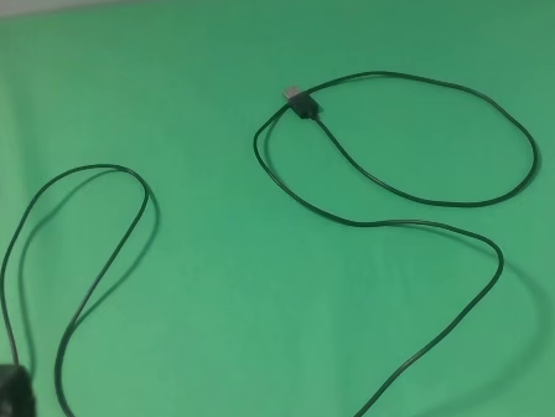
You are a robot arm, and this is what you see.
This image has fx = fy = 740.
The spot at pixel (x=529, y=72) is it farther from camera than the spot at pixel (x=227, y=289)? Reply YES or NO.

YES

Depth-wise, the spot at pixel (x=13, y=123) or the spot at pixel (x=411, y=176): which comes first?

spot at pixel (x=411, y=176)

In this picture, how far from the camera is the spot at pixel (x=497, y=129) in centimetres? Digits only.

48.6

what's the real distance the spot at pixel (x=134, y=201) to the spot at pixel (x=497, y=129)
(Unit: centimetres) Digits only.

24.2

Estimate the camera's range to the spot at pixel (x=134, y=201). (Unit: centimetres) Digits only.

48.8

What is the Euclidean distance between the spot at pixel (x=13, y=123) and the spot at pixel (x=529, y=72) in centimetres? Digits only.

37.4

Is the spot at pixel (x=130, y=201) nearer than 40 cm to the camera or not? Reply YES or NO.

NO

